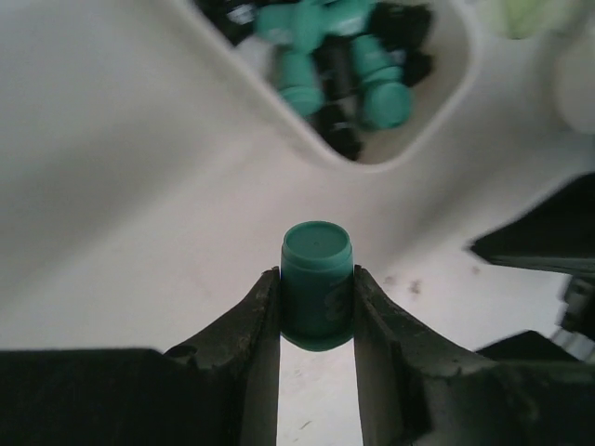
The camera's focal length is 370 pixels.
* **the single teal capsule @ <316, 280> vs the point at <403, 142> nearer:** the single teal capsule @ <316, 280>
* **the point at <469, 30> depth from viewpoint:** 26.8 cm
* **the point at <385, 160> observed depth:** 25.2 cm
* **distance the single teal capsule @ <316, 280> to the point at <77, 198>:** 21.5 cm
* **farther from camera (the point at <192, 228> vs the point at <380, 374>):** the point at <192, 228>
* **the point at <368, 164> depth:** 24.3 cm
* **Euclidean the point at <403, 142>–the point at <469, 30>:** 10.1 cm
